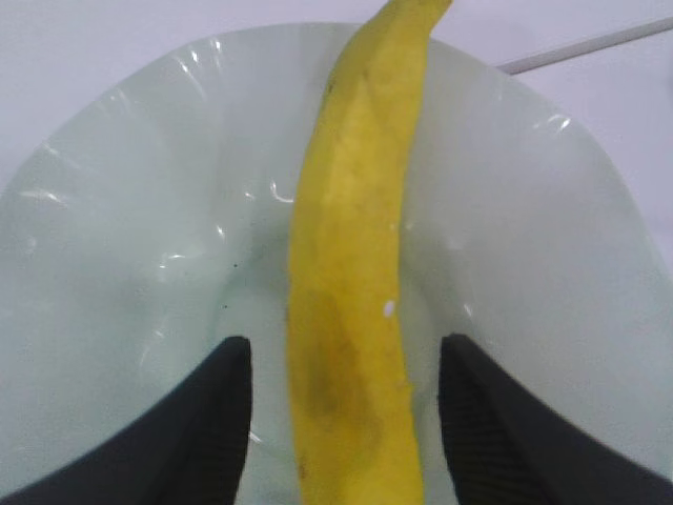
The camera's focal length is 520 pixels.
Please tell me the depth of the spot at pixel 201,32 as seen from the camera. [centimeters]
24.7
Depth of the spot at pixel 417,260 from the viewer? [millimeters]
212
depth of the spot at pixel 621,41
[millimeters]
255
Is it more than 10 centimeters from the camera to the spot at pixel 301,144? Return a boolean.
True
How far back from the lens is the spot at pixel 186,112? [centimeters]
18.6
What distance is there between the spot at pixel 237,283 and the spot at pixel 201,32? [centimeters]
12.5
